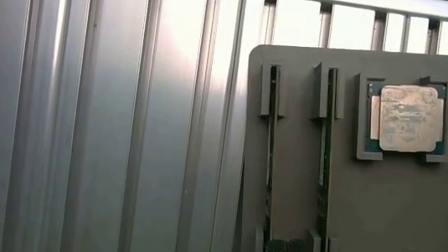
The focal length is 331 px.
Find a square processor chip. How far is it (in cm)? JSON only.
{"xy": [408, 118], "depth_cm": 21.5}
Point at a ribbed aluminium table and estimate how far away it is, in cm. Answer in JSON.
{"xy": [123, 143], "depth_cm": 22.7}
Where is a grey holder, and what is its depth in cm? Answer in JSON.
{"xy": [374, 210], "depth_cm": 22.7}
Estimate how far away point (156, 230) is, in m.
0.228
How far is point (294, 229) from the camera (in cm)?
22.4
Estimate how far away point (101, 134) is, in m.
0.226
